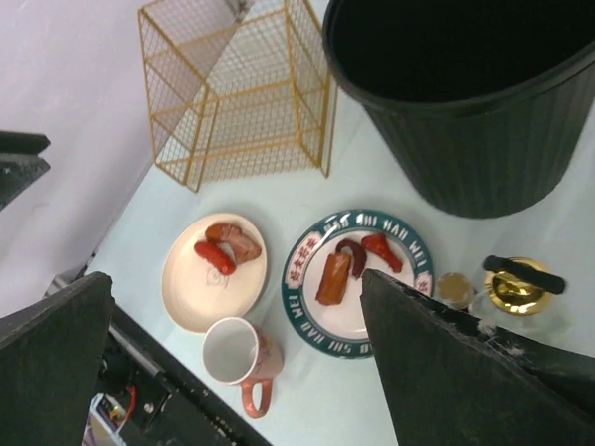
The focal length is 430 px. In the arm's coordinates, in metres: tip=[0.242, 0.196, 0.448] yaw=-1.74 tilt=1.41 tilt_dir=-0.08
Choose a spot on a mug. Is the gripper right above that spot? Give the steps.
Mug: at (241, 355)
Where the gripper would land: (433, 403)
Error right in the image ≈ -0.209 m
Error up in the image ≈ 0.064 m
Image right, in the arm's axes = (cos(yaw), sin(yaw)) = (cos(-1.74), sin(-1.74)) = (-0.168, -0.986)
Image up, in the arm's axes = (-sin(yaw), cos(yaw)) = (0.986, -0.168)
Move = error right × image right + error up × image up = -0.209 × (-0.168, -0.986) + 0.064 × (0.986, -0.168) = (0.098, 0.195) m
Target = tip + move = (0.242, 0.196) + (0.098, 0.195) = (0.340, 0.391) m
Length of the move = √(0.098² + 0.195²) = 0.218 m
Lined up (within 0.02 m)? 0.218 ≥ 0.02, so no
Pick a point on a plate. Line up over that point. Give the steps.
Plate: at (328, 326)
Where the gripper would land: (433, 403)
Error right in the image ≈ -0.107 m
Error up in the image ≈ 0.100 m
Image right, in the arm's axes = (cos(yaw), sin(yaw)) = (cos(-1.74), sin(-1.74)) = (-0.168, -0.986)
Image up, in the arm's axes = (-sin(yaw), cos(yaw)) = (0.986, -0.168)
Move = error right × image right + error up × image up = -0.107 × (-0.168, -0.986) + 0.100 × (0.986, -0.168) = (0.117, 0.089) m
Target = tip + move = (0.242, 0.196) + (0.117, 0.089) = (0.359, 0.285) m
Length of the move = √(0.117² + 0.089²) = 0.147 m
Lined up to begin with (within 0.02 m)? 0.147 ≥ 0.02, so no
